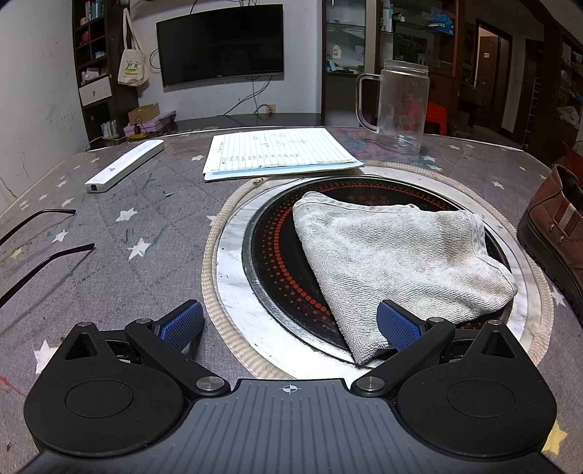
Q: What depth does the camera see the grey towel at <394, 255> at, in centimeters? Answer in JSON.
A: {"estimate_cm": 17.8}
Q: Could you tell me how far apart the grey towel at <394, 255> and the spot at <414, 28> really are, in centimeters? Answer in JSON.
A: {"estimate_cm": 268.6}
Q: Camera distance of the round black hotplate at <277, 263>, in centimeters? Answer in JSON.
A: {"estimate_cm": 18.9}
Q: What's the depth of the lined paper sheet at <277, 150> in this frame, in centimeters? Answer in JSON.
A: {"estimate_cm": 34.4}
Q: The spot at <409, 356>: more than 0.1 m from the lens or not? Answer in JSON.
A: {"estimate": false}
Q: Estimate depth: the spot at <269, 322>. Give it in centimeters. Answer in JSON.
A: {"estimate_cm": 14.9}
